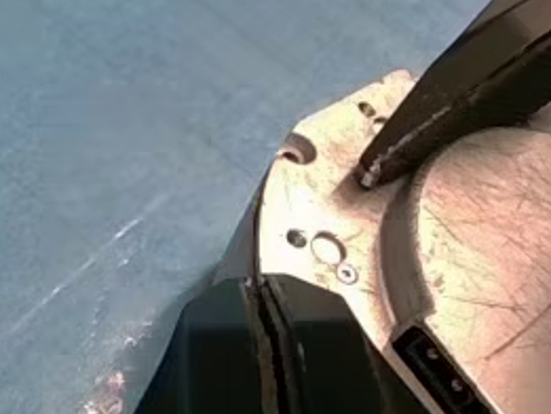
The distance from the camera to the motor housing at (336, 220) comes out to 0.12 m.
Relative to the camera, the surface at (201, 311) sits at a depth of 0.09 m.
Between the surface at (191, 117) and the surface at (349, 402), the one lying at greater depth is the surface at (191, 117).
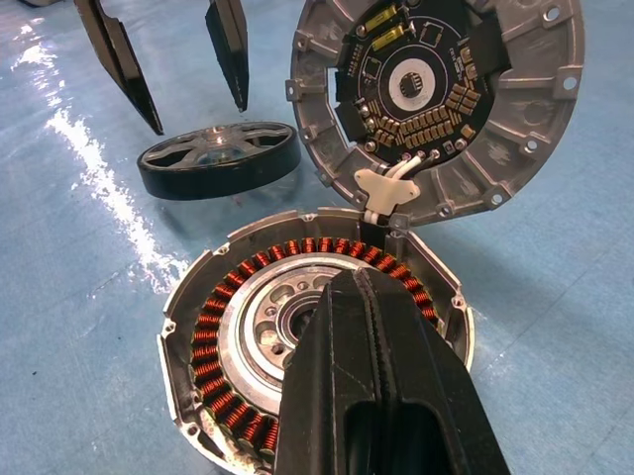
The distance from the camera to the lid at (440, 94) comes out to 0.13 m.
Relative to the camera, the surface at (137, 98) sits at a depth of 0.19 m.
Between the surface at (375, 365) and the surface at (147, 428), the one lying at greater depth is the surface at (147, 428).
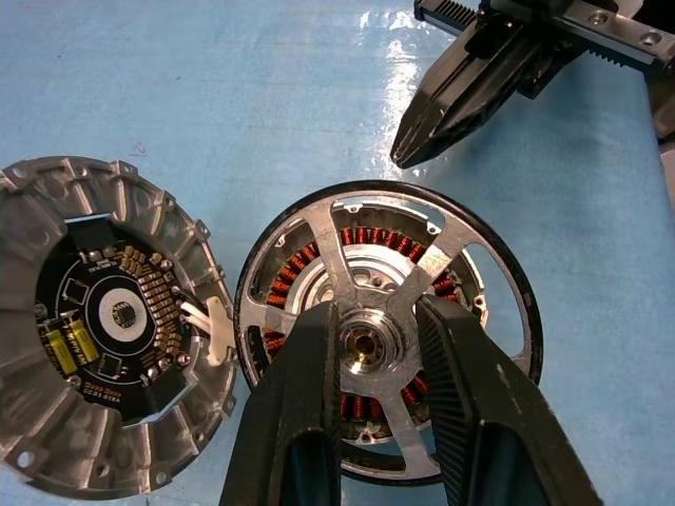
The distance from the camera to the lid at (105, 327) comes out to 0.11 m.
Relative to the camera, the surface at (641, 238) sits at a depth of 0.19 m.
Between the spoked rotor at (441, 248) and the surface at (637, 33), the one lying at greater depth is the surface at (637, 33).
